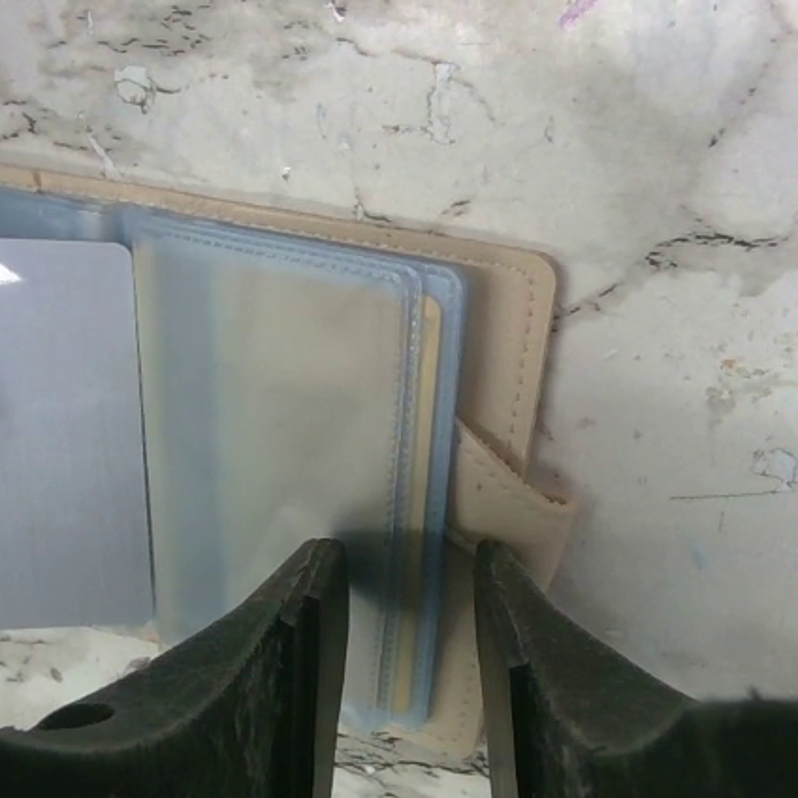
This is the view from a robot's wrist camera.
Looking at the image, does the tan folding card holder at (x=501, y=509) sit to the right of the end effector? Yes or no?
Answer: yes
